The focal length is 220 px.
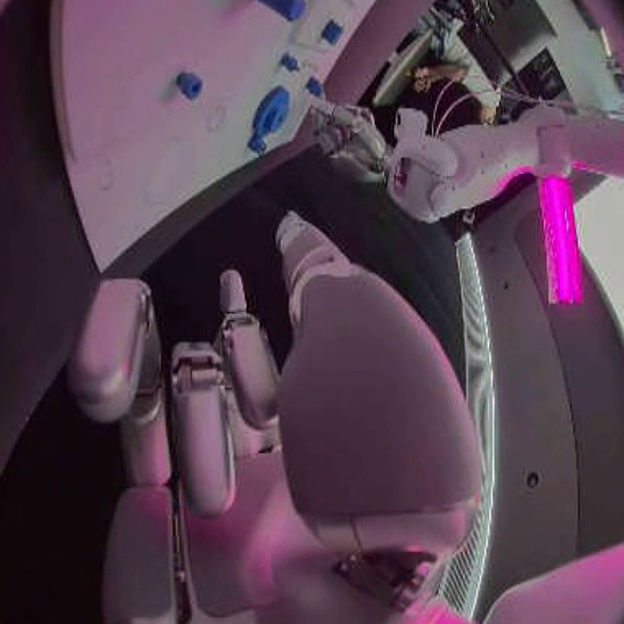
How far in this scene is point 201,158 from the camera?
0.646ft

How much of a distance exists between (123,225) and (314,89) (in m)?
0.297

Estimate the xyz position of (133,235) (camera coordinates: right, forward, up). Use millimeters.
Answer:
(-176, 172, 64)

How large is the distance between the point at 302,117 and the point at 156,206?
12.22 inches

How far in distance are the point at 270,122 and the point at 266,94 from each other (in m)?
0.032

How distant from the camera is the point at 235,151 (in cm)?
25.3

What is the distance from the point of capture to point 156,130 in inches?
4.68

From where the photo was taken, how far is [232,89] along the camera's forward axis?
16.0 centimetres

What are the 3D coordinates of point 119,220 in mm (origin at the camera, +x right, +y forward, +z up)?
(-164, 140, 66)

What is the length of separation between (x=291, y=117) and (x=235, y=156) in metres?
0.130

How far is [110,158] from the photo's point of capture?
9.6 centimetres

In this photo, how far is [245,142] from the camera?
256mm

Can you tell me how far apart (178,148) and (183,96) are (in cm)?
5.5

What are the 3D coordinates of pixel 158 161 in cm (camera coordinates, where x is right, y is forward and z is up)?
(-12.7, 14.3, 10.4)

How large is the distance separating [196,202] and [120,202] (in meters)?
0.152

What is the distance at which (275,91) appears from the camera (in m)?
0.216

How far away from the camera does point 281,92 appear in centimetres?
22.1

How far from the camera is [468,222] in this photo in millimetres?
2479
